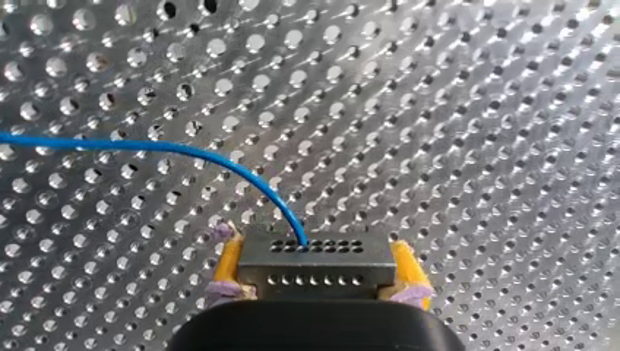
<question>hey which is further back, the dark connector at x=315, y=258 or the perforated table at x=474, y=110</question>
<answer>the perforated table</answer>
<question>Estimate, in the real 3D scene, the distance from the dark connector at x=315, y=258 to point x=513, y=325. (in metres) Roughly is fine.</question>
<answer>0.26 m</answer>
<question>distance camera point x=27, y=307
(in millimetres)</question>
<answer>282 mm</answer>
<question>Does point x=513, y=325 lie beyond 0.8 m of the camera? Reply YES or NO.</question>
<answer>NO</answer>
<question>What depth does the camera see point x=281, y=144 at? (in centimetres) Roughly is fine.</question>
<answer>25 cm</answer>
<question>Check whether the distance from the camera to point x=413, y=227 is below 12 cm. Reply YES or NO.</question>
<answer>NO</answer>
